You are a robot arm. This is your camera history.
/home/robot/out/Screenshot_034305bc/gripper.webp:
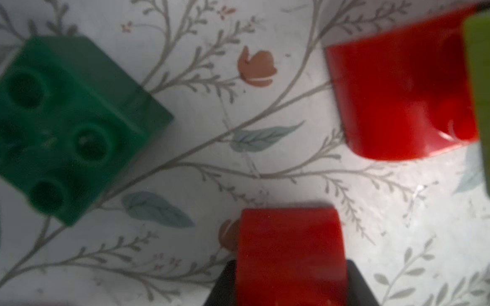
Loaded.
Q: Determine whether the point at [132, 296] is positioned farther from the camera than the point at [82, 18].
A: Yes
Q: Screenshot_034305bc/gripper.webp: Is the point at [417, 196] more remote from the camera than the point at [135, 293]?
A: No
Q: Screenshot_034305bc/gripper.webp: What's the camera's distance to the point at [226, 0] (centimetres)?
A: 7.5 centimeters
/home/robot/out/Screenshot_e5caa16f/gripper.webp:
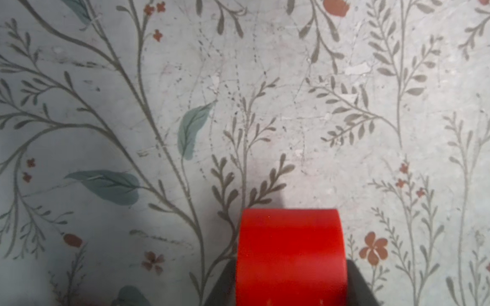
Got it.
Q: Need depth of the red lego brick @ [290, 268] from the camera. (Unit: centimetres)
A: 8.3 centimeters
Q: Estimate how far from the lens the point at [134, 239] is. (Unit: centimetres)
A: 14.3 centimeters
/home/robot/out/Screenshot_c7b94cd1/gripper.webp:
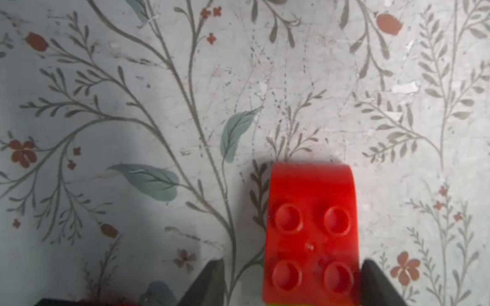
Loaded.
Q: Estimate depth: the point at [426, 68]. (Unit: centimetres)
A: 10.3 centimeters
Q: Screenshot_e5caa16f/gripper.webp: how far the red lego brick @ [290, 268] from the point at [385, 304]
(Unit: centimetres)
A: 8.1 centimeters
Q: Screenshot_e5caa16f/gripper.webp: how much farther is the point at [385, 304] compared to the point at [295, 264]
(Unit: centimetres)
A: 4.9 centimeters
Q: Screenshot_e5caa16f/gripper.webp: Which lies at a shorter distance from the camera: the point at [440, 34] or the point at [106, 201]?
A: The point at [440, 34]
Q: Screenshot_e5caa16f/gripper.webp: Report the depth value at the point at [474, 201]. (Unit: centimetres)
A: 11.3 centimeters
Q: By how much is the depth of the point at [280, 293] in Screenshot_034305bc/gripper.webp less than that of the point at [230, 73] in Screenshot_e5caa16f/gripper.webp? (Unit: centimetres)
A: 3.7 centimeters
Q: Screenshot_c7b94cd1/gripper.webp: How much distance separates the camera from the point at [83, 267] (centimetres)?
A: 15.4 centimeters
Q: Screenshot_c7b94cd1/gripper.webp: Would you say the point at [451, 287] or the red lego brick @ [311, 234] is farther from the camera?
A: The point at [451, 287]
